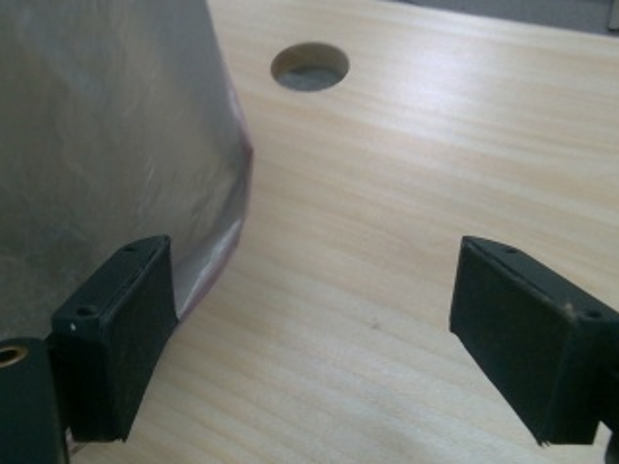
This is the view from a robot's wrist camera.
### The point at column 598, row 219 is less than 12 cm from camera, true? Write 1 for yes and 0 for no.
0

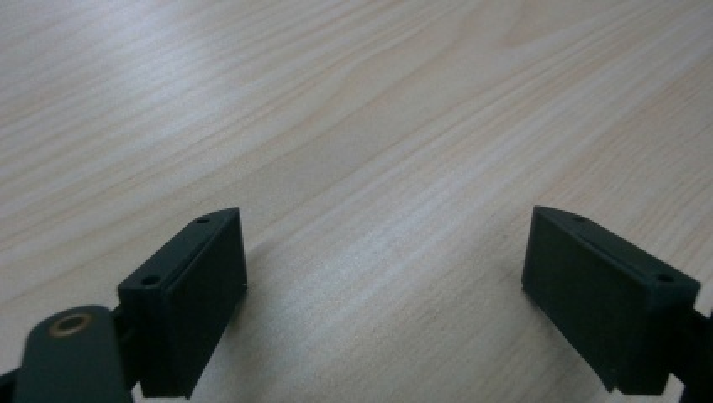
### The point at column 616, row 88 is less than 28 cm from camera, true? Write 1 for yes and 0 for no.
1

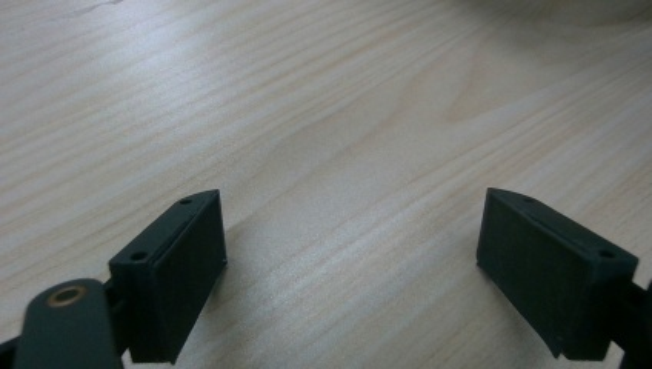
### The point at column 486, row 136 is less than 20 cm from camera, true? Write 1 for yes and 0 for no.
1

